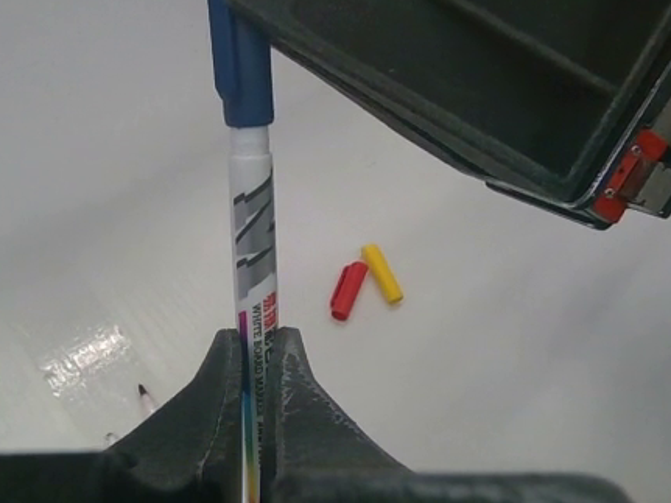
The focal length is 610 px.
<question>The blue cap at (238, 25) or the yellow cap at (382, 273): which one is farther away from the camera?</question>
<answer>yellow cap</answer>
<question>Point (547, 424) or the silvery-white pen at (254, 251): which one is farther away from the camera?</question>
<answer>point (547, 424)</answer>
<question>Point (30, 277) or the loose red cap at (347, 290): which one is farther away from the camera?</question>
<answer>loose red cap at (347, 290)</answer>
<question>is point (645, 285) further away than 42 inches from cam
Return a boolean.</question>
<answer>false</answer>
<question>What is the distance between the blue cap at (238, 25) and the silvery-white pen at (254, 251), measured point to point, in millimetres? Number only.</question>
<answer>45</answer>
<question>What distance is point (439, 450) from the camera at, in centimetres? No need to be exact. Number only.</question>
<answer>36</answer>
